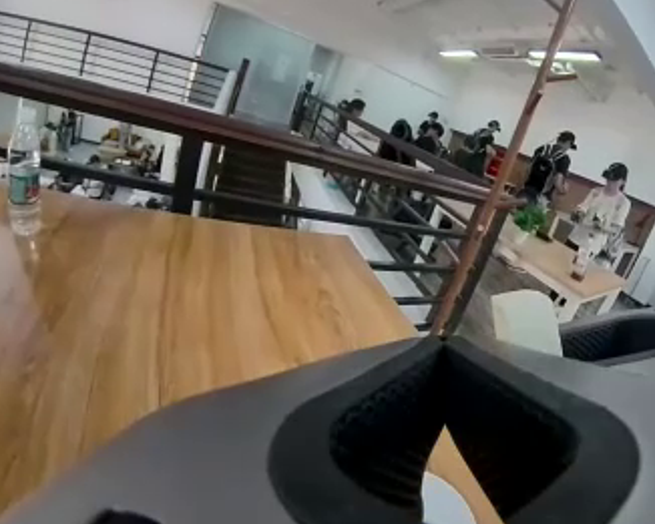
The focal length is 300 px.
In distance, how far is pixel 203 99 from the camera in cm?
546.5

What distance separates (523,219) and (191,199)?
147.5 centimetres

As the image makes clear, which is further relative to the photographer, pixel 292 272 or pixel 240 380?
pixel 292 272

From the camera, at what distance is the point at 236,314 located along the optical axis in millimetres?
570

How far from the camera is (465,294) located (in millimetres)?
1461

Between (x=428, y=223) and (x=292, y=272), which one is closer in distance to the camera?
(x=292, y=272)

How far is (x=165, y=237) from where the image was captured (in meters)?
0.696

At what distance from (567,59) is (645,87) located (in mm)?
2058

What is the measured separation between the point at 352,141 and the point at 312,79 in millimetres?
3132

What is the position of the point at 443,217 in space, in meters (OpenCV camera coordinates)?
(0.767, -0.286, 1.950)

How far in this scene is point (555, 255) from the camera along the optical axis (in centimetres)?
137.4

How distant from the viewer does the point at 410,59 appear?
511.7 cm

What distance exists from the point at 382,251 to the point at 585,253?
153.3 cm

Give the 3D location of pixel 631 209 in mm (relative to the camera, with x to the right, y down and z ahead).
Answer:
(3927, -491, 2633)

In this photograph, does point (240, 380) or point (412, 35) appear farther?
point (412, 35)

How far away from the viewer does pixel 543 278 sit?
47.11 inches

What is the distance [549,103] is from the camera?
136.68 inches

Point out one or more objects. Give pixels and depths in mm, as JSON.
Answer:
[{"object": "metal railing", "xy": [207, 127], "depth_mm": 800}, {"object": "block", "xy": [525, 320], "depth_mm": 106}]
